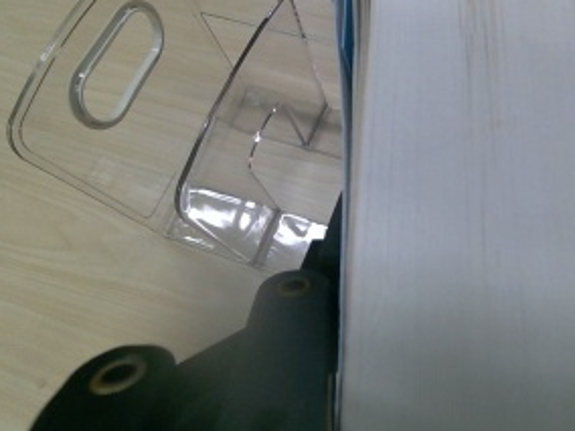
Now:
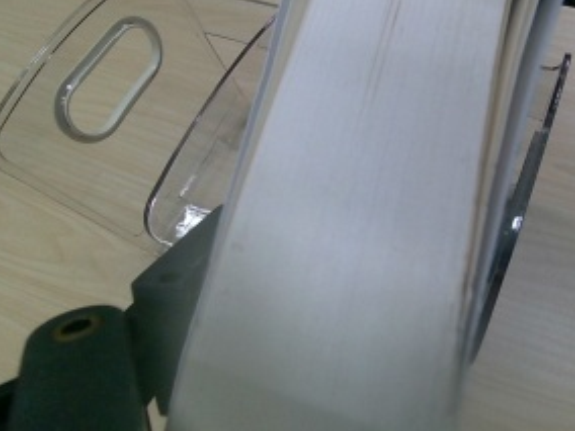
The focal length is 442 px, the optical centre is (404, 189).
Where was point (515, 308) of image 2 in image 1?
hidden
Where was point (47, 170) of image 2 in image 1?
[66, 159]
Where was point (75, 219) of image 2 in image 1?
[77, 206]
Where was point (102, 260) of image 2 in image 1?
[110, 244]
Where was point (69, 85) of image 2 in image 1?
[81, 74]
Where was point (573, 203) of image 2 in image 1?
hidden
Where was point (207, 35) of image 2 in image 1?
[202, 16]
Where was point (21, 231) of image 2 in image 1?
[20, 221]
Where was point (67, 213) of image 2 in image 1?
[67, 200]
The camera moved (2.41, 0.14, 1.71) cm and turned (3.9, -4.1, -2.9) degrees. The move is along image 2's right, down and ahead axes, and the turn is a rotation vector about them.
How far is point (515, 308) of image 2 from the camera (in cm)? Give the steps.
Match in image 1: hidden, so can't triangulate
Depth by eye ≈ 28.6 cm
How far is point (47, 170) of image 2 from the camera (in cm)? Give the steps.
Match in image 1: (66, 159)
Lens distortion: small
Without the rotation = (66, 159) rotated by (-3.9, 4.1, 2.9) degrees = (116, 174)
Parallax in x = 116 - 47 = 69 px
Pixels from centre = 116 - 404 = -288 px
Depth = (focal length × move right - pixels from centre × move ahead) / parallax = (442 × 2.41 - (-288) × 1.71) / 69 = (1065.22 - (-492.48)) / 69 = 1557.7 / 69 = 22.6 cm
